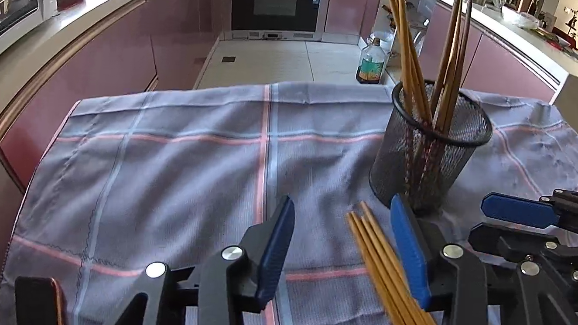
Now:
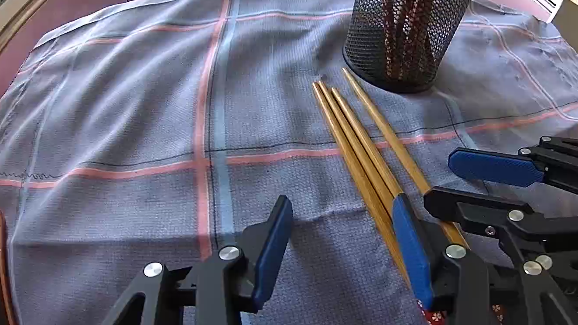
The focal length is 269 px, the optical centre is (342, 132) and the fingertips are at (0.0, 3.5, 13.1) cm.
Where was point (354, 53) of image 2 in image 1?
[379, 185]
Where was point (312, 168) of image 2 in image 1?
[347, 283]
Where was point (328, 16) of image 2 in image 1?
[356, 139]
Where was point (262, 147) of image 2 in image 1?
[311, 268]
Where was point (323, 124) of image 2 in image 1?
[355, 248]
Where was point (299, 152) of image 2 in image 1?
[338, 273]
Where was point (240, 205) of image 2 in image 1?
[296, 310]
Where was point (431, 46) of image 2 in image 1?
[442, 177]
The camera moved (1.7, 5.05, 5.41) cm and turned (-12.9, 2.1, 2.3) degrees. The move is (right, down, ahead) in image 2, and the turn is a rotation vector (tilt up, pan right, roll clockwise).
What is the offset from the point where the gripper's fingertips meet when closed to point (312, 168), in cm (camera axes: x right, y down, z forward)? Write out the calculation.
Same point in image 1: (347, 283)
Lens distortion: too large to triangulate
Estimated depth ≈ 14.1 cm
Right of the camera = (x − centre x) × depth ÷ focal length = (312 − 342) × 14.1 ÷ 269 = -1.6 cm
Down from the camera = (y − centre y) × depth ÷ focal length = (168 − 132) × 14.1 ÷ 269 = 1.9 cm
Offset = (right, down, depth) − fingertips = (-1.6, 1.9, 14.1) − (0.0, 3.5, 13.1) = (-1.6, -1.6, 1.0) cm
Between the fingers? maybe
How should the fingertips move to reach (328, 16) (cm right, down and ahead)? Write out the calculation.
Same point in image 1: (356, 139)
Lens distortion: too large to triangulate
Estimated depth ≈ 23.7 cm
Right of the camera ≈ -1.3 cm
Down from the camera ≈ -11.0 cm
Offset = (right, down, depth) − fingertips = (-1.3, -11.0, 23.7) − (0.0, 3.5, 13.1) = (-1.3, -14.5, 10.6) cm
Between the fingers? no
